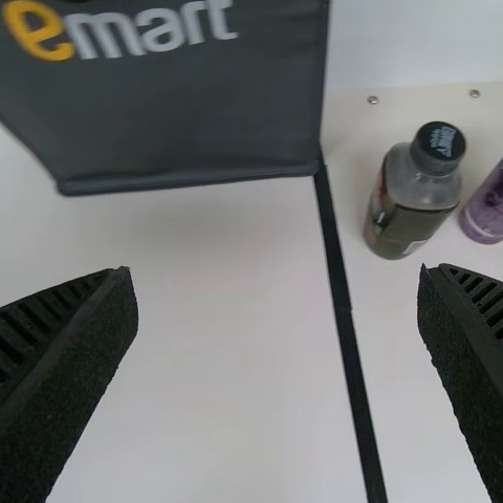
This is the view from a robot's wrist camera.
After exchanging the two side halves of this picture, would the right half contain the black strip?
[A] yes [B] no
B
In pixel coordinates with the origin at the top-left and y increasing downward, which has the larger y value: the black strip or the bottle @ (418, 186)?
[A] the bottle [B] the black strip
B
